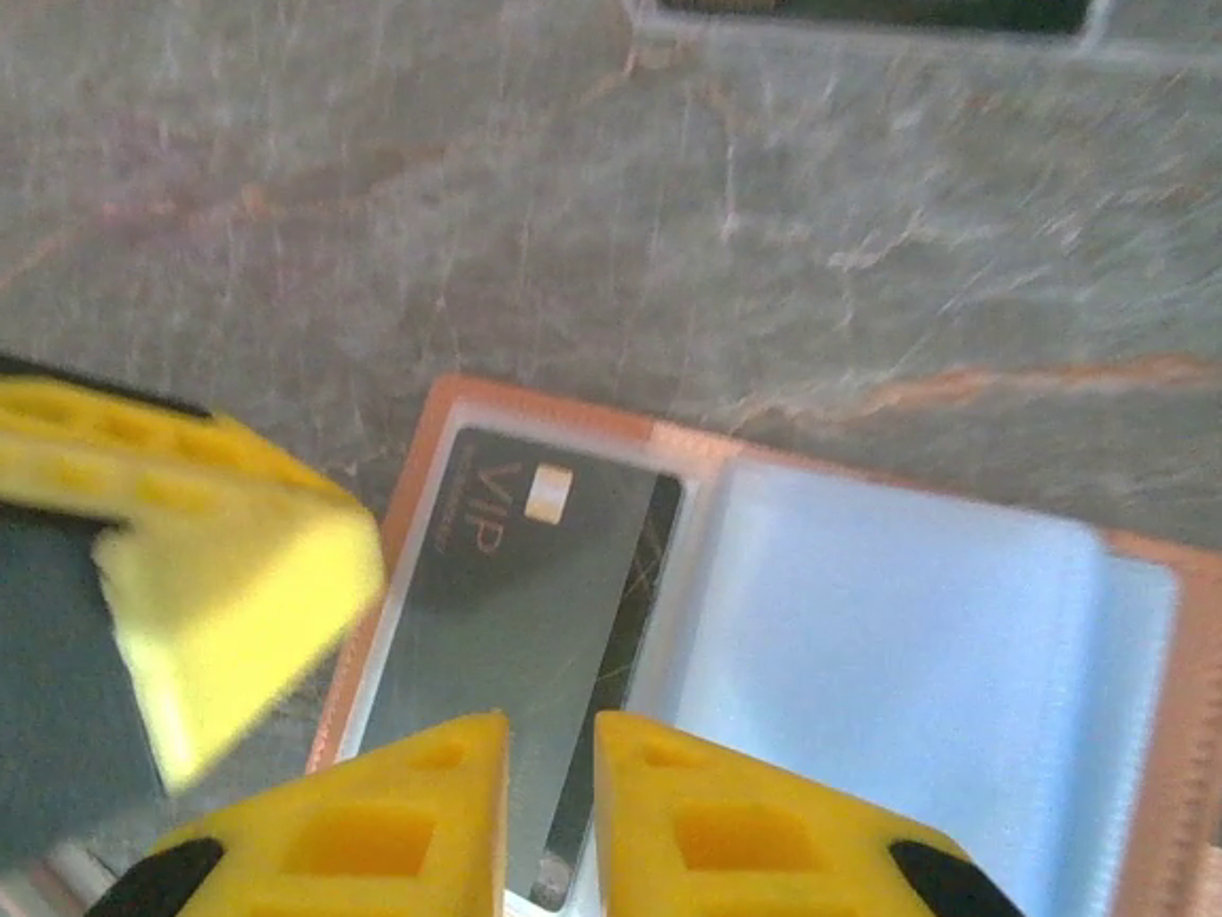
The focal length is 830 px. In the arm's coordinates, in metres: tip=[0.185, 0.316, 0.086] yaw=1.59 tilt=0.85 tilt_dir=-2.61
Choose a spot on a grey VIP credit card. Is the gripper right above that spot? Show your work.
Grey VIP credit card: at (535, 580)
Where the gripper would land: (725, 720)
Gap right in the picture ≈ -0.038 m
Gap up in the picture ≈ 0.027 m
Picture right, in the arm's axes = (cos(yaw), sin(yaw)) = (cos(1.59), sin(1.59)) = (-0.019, 1.000)
Picture up, in the arm's axes = (-sin(yaw), cos(yaw)) = (-1.000, -0.019)
Move = gap right × picture right + gap up × picture up = -0.038 × (-0.019, 1.000) + 0.027 × (-1.000, -0.019) = (-0.026, -0.039) m
Goal = tip + move = (0.185, 0.316) + (-0.026, -0.039) = (0.159, 0.277) m
Distance to move = √((-0.026)² + (-0.039)²) = 0.047 m
Lined up (within 0.02 m)? 0.047 ≥ 0.02, so no
